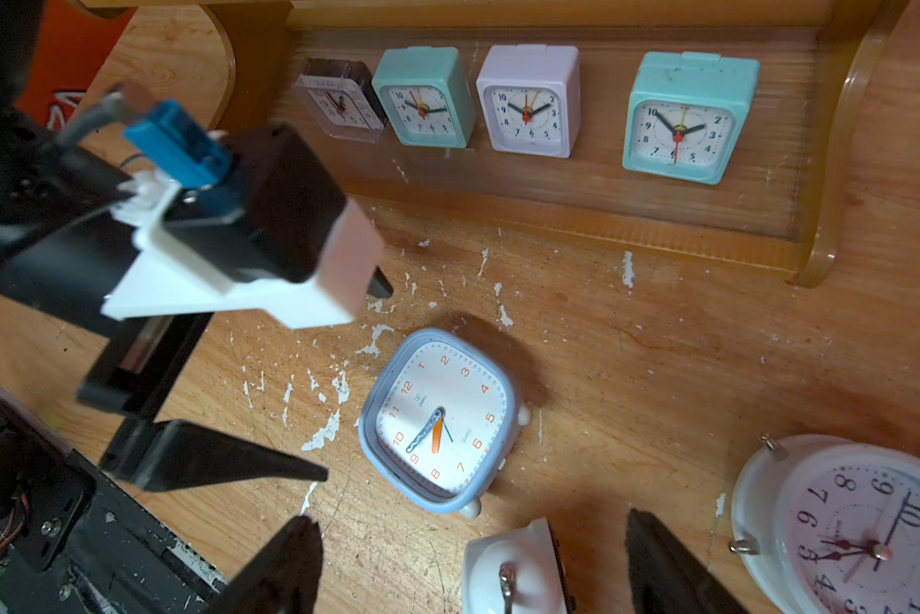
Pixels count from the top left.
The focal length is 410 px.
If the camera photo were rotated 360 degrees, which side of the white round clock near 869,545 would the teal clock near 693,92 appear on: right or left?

left

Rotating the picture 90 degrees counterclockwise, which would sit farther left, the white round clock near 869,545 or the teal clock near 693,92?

the teal clock

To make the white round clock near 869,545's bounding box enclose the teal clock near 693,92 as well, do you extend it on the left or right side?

left

